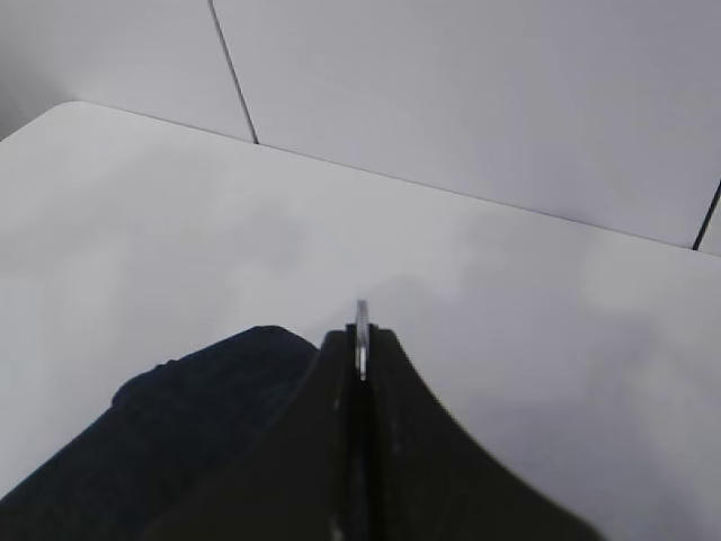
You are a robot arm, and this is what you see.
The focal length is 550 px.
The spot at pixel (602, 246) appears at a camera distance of 414 mm.
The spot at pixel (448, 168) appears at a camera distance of 456 mm.
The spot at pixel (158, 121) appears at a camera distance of 623 mm.
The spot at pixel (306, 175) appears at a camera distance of 520 mm.
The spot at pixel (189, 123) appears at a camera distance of 594 mm.
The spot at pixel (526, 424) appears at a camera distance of 333 mm.
